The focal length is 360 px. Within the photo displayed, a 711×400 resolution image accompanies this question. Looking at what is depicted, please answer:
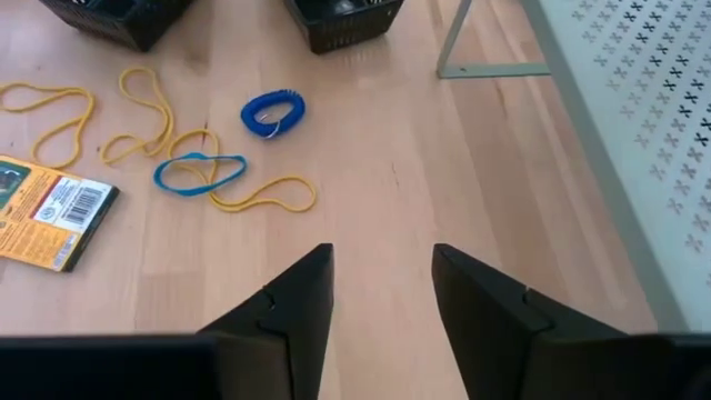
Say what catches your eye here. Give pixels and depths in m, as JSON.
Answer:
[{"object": "black tray", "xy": [346, 22], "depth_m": 0.343}, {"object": "desk", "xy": [446, 200], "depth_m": 0.314}, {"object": "blue coil", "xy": [272, 113], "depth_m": 0.336}]

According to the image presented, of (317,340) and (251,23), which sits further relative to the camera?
(251,23)

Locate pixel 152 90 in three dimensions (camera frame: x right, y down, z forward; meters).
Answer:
(-0.189, -0.101, 0.335)

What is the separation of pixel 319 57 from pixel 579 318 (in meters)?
0.356

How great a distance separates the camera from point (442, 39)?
393mm

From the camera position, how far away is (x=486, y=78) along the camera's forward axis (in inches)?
14.76

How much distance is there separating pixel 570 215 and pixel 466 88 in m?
0.157

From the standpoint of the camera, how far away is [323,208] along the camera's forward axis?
30.2 centimetres

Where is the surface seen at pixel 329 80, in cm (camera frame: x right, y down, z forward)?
(-2.5, -11.7, 35.7)

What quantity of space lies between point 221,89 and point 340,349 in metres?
0.256

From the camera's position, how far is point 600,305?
0.941 ft

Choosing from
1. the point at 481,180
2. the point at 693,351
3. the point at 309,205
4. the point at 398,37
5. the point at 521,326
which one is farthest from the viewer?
the point at 398,37

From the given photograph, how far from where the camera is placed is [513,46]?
1.303ft

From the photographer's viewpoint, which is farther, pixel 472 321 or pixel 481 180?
pixel 481 180

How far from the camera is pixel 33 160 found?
0.978 ft

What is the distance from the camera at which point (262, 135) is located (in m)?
0.322

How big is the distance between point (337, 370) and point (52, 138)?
30.7 centimetres

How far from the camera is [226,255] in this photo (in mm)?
280
